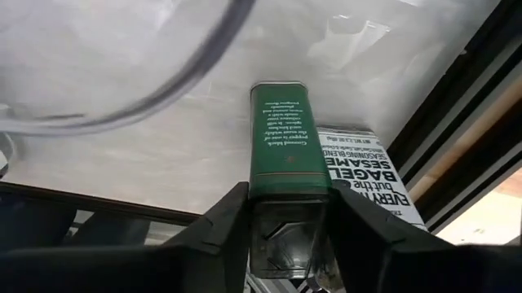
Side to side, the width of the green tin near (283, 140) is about 3 cm.
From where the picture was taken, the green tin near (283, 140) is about 11 cm away.
